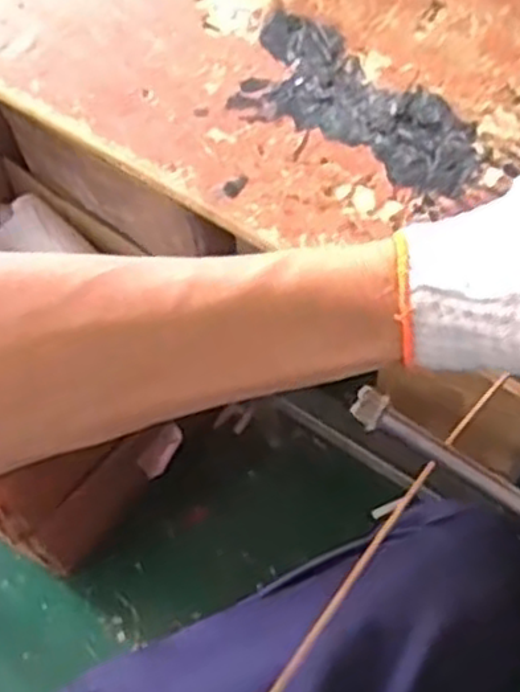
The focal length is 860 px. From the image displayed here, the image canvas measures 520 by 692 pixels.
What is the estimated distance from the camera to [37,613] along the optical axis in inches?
44.81

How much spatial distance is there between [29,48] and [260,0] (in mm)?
150

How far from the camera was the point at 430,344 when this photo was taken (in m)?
0.292

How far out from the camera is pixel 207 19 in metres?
0.552

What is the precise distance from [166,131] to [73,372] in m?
0.251

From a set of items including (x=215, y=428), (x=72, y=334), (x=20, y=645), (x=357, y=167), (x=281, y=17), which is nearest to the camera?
(x=72, y=334)

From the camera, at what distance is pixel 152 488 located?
1.198m

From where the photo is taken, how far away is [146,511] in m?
1.188

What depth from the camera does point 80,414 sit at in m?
0.309

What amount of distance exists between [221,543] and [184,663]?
662mm

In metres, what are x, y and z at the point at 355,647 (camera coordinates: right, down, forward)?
(0.052, 0.164, 0.477)

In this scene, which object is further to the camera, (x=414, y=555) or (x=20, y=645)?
(x=20, y=645)

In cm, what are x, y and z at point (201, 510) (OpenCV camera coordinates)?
(-7.7, 22.0, 118.3)

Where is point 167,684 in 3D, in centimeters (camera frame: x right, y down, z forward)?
(-5.1, 18.8, 49.4)

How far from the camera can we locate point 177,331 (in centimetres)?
29.9

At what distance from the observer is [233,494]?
1.195 meters

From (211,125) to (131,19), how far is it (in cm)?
11.1

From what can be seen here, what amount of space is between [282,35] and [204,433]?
0.777 metres

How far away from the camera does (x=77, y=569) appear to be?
1157 millimetres

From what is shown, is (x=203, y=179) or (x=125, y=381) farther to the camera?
(x=203, y=179)

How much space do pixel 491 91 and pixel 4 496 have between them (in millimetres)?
663

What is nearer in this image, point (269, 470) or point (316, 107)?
point (316, 107)

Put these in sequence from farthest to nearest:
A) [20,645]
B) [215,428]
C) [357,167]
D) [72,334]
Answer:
[215,428] > [20,645] > [357,167] > [72,334]
